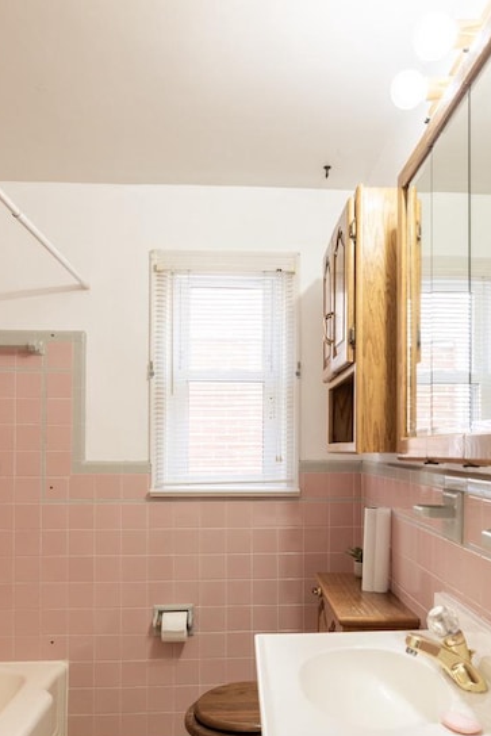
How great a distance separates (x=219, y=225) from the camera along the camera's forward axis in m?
2.68

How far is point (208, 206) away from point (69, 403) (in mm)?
1063

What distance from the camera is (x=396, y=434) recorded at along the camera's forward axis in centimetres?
156

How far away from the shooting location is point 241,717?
5.67 ft

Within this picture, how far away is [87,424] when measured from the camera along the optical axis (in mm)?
2582

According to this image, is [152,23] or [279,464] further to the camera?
[279,464]

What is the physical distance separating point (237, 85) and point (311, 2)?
431mm

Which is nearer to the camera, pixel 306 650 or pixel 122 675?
pixel 306 650

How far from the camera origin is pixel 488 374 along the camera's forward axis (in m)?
0.98

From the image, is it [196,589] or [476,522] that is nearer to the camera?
[476,522]

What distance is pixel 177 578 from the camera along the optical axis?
2.47m

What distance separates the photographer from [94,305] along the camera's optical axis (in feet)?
8.68

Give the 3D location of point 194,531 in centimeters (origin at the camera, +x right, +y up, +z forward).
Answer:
(-22, -72, 251)

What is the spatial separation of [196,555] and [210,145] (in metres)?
1.67

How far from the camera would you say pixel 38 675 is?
2298 millimetres

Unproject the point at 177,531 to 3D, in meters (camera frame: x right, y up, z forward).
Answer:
(-0.29, -0.72, 2.51)

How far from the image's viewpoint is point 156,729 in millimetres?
2386

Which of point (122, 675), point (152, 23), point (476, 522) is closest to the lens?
point (476, 522)

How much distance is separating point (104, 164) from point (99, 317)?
617 millimetres

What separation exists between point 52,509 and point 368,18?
2120 mm

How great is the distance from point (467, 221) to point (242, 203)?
169 centimetres

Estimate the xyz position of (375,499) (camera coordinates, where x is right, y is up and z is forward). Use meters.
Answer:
(0.52, -0.53, 2.26)

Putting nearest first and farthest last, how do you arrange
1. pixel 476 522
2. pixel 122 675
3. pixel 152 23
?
pixel 476 522 → pixel 152 23 → pixel 122 675
